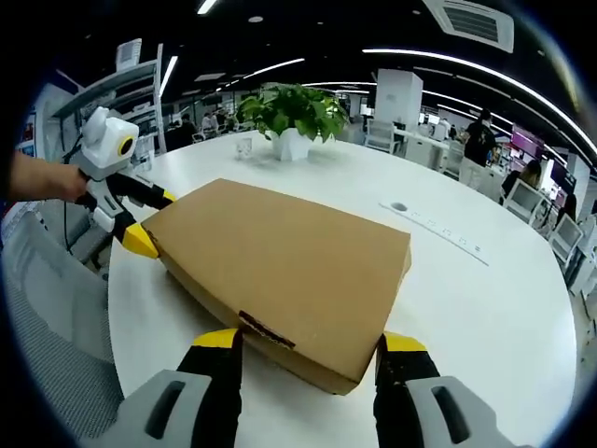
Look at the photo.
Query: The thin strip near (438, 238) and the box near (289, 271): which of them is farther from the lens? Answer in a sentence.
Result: The thin strip is deeper.
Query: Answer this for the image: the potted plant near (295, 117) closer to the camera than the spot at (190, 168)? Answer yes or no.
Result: yes
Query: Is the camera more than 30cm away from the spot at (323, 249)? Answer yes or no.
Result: no
